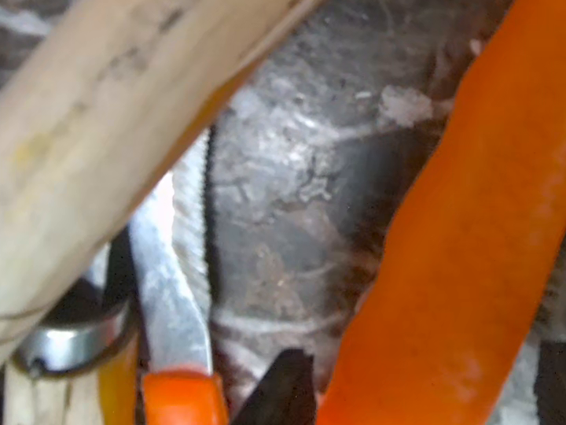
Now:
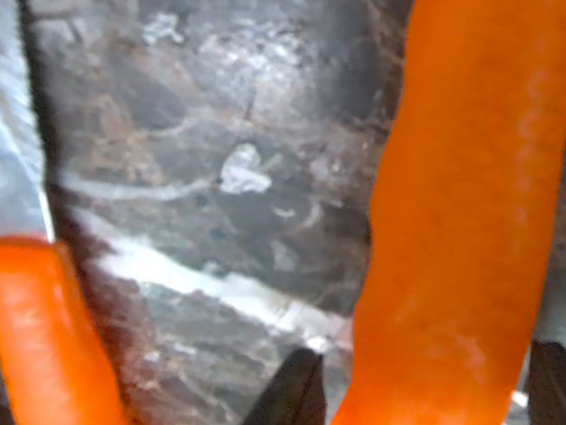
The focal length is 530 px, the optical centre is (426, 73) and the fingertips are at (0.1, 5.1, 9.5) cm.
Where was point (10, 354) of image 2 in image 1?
out of view
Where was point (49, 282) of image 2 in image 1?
[207, 411]
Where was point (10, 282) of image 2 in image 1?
[177, 413]
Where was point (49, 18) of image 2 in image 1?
[224, 184]
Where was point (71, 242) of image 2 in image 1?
[222, 372]
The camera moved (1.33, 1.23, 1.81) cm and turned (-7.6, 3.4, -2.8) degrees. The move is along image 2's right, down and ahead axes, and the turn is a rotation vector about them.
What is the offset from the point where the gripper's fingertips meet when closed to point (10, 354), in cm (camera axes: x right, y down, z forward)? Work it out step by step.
Match in image 1: out of view, so can't triangulate
Depth by eye ≈ 9.6 cm
Right of the camera ≈ -7.6 cm
Down from the camera ≈ 4.8 cm
From the fingertips = (right, down, depth) - fingertips = (-7.6, 4.8, 9.6) - (0.1, 5.1, 9.5) = (-7.7, -0.3, 0.1) cm
Would closing now pinch that exact spot? no
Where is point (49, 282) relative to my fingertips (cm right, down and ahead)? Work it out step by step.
Match in image 1: (207, 411)
Lens distortion: small
Corrected for the turn = (207, 411) rotated by (7.6, -3.4, 2.8) degrees = (172, 316)
Disparity in x = 172 - 49 = 123 px
Pixels from centre = 172 - 426 = -254 px
Depth = (focal length * move right - pixels from centre * move ahead) / disparity = (530 * 1.33 - (-254) * 1.81) / 123 = (704.9 - (-459.74)) / 123 = 1164.64 / 123 = 9.5 cm
Right of the camera ≈ -6.7 cm
Down from the camera ≈ 3.5 cm
From the fingertips = (right, down, depth) - fingertips = (-6.7, 3.5, 9.5) - (0.1, 5.1, 9.5) = (-6.8, -1.6, 0.0) cm
Would closing now pinch that exact spot? no
